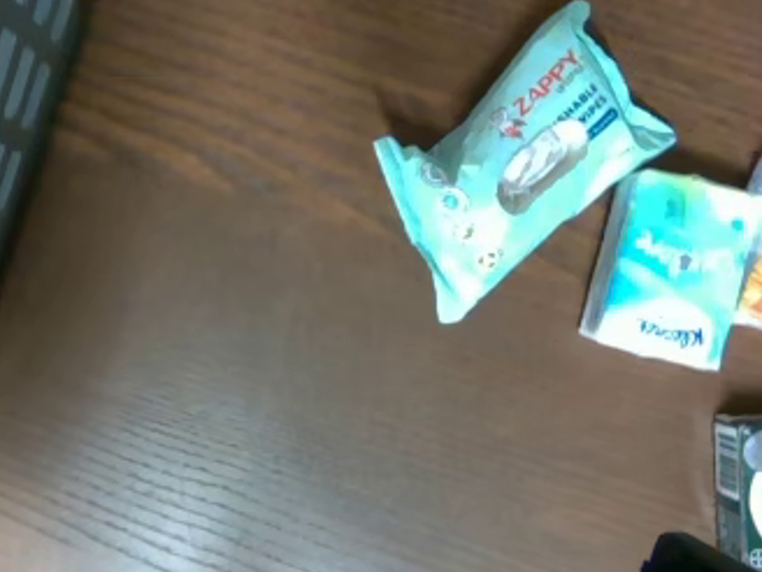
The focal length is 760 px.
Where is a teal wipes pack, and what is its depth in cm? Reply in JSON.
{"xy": [556, 136], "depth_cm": 29.6}
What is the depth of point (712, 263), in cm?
30.1
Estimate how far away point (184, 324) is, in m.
0.35
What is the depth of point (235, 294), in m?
0.35
